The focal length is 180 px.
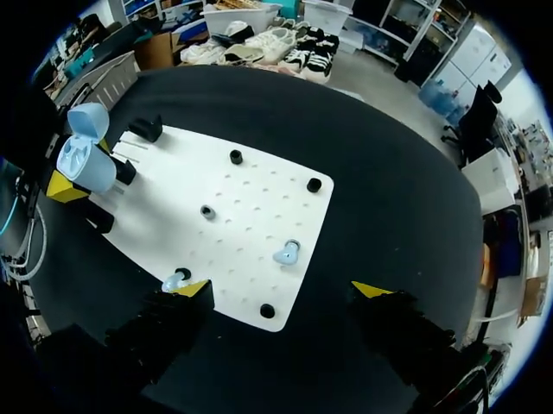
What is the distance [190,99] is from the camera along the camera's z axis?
0.203m

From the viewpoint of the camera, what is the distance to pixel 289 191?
17.1 cm

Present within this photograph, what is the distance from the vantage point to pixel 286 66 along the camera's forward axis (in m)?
0.524

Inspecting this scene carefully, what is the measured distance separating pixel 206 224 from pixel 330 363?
19.1 cm

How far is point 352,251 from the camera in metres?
0.171

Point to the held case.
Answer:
[85,159]

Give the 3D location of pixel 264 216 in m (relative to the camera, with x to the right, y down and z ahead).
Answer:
(-0.014, 0.000, 0.163)

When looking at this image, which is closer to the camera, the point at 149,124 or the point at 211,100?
the point at 149,124

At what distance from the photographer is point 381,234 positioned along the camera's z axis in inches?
7.01

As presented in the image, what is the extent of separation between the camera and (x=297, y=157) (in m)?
0.190

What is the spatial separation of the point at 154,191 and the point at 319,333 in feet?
0.731

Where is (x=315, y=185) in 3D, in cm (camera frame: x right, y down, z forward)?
(3.3, -2.8, 16.5)

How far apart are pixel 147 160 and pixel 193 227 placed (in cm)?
10.9

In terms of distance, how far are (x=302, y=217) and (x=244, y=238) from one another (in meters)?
0.055

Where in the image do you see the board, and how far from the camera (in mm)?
[251, 194], 167 mm

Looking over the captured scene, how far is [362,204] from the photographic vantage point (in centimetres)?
18.4

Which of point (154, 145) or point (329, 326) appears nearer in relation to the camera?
point (329, 326)

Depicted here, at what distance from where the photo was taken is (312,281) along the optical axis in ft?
0.526

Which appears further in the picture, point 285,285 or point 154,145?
point 154,145
